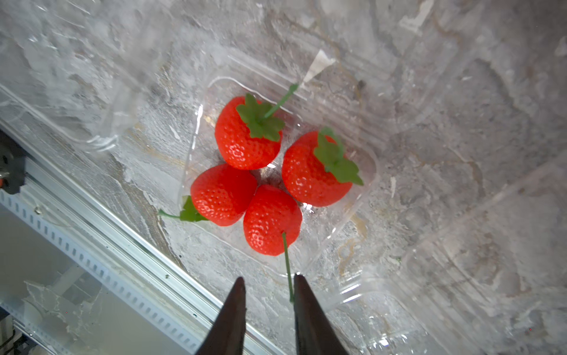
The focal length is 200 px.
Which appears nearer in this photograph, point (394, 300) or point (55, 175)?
point (394, 300)

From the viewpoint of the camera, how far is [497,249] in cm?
12.8

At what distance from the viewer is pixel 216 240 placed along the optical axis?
18.8 centimetres

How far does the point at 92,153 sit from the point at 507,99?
298 mm

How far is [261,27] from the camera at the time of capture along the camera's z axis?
114mm

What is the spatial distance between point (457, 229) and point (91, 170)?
307 millimetres

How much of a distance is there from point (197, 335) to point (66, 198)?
21.9cm

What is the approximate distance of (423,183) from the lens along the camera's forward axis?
124 mm

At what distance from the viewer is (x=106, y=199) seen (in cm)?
20.3

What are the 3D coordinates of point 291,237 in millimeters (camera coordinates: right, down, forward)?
(13, 40, 135)

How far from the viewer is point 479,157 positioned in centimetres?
11.2

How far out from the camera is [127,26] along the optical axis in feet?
0.434

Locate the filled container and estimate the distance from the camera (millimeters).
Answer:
(325, 227), 153 millimeters

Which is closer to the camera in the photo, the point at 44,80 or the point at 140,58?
the point at 140,58

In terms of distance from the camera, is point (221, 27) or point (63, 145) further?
point (63, 145)

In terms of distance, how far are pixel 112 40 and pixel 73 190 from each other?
16.3 cm

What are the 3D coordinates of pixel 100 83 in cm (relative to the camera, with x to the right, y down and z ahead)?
(-13.4, -6.6, 15.4)

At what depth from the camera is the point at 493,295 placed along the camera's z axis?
140mm
